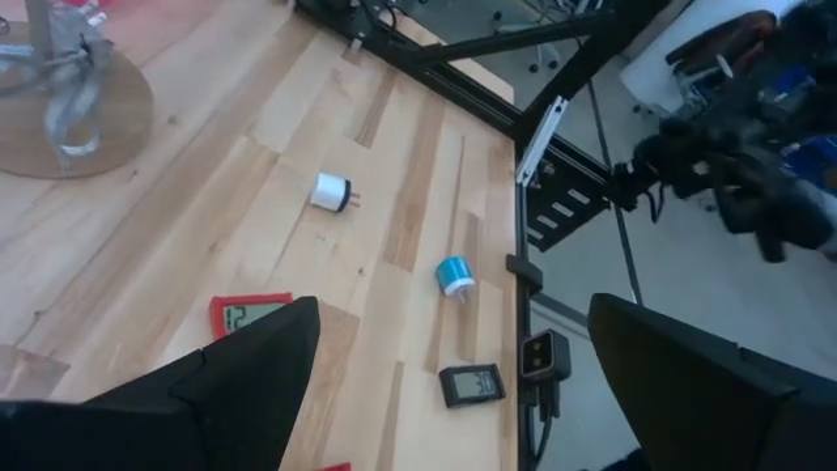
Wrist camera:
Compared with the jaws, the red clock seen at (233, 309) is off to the left.
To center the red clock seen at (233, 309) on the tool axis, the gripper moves 6.3 in to the left and 4.3 in down.
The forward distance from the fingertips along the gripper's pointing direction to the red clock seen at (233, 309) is 7.8 in.
